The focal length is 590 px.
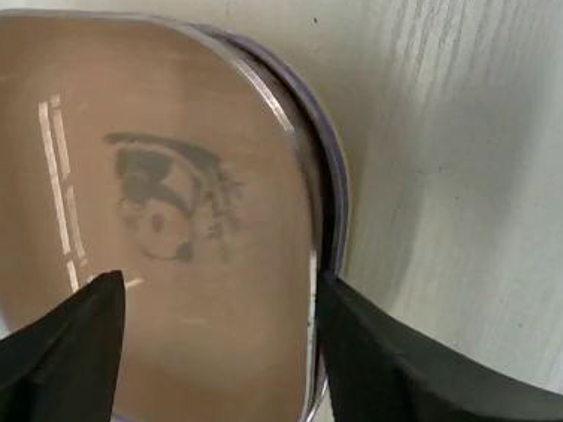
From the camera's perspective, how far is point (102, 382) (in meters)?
0.123

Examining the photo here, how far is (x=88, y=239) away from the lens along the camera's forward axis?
225 mm

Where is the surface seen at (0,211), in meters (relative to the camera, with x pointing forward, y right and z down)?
(0.219, -0.109, 0.000)

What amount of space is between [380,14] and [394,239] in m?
0.069

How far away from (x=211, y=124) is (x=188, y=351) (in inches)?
3.33

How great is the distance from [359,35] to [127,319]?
135 mm

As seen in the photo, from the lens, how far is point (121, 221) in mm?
217

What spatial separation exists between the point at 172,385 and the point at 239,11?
134 millimetres

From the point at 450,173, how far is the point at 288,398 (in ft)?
0.279

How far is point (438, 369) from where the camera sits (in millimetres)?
93

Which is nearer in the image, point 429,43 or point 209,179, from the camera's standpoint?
point 429,43

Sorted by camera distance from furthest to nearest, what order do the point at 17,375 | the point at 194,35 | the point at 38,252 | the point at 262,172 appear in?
the point at 38,252 → the point at 262,172 → the point at 194,35 → the point at 17,375

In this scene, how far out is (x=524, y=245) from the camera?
0.573 ft

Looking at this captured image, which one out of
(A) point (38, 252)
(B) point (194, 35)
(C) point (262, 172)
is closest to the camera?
(B) point (194, 35)

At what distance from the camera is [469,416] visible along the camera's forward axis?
69 mm

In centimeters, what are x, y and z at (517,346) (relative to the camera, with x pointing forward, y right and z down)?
(18.3, 7.0, 4.1)

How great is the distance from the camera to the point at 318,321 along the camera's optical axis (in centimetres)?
15.6

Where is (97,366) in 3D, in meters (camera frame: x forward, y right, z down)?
(0.118, -0.038, 0.032)

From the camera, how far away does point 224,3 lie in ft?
0.637

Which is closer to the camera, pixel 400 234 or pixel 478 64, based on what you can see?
pixel 478 64

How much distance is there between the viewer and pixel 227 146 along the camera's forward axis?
0.627 feet

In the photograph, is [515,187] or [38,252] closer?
[515,187]

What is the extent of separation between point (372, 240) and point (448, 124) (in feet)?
0.144
